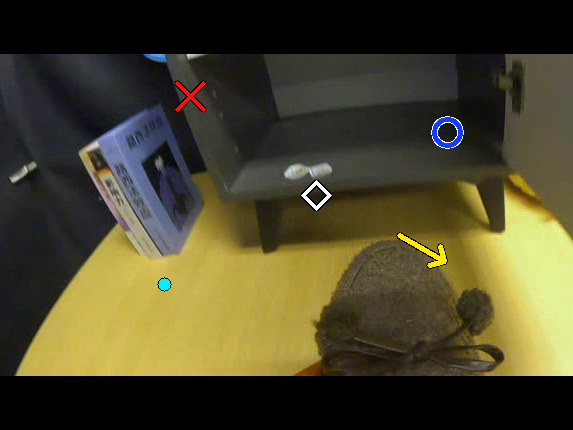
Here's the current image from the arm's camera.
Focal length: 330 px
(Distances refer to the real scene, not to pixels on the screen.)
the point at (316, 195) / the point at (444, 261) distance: 10.3 inches
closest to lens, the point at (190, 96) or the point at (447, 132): The point at (190, 96)
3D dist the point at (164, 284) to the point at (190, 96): 12.4 inches
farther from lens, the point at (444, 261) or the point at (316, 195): The point at (316, 195)
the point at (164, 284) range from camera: 18.7 inches
